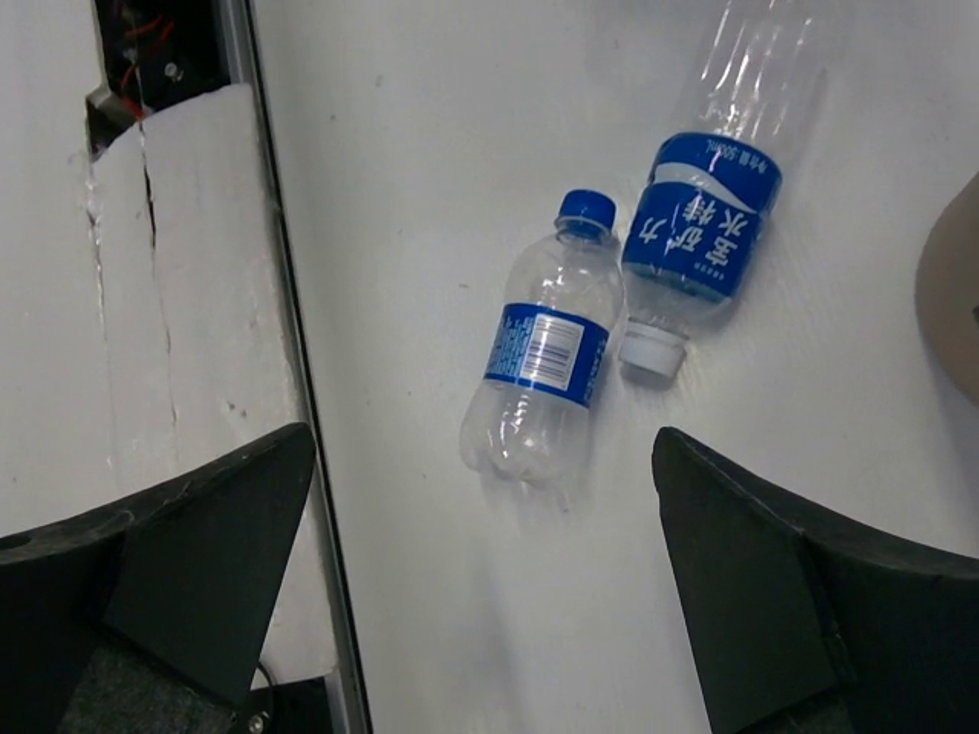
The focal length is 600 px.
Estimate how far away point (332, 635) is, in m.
0.34
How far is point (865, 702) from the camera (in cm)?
6.6
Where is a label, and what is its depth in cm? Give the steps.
Location: (548, 350)
Edges: (495, 337), (598, 366)
Span in pixels = √((598 - 495)² + (366 - 337)²) = 107 px
Physical span ≈ 5.3 cm
Depth = focal length · physical span / span in pixels = 600 · 5.3 / 107 = 29.7 cm
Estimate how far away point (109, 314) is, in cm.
43.0
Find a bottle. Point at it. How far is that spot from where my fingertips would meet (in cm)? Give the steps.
Where the fingertips would meet: pixel (479, 440), depth ≈ 14.9 cm
Bottle: pixel (525, 431), depth ≈ 28.6 cm
Forward = object depth - fingertip depth = 28.6 - 14.9 = 13.7 cm
Right of the fingertips ≈ 1.6 cm
Down from the fingertips ≈ 1.4 cm
Total distance = √(forward² + right² + down²) = √(13.7² + 1.6² + 1.4²) = 13.9 cm
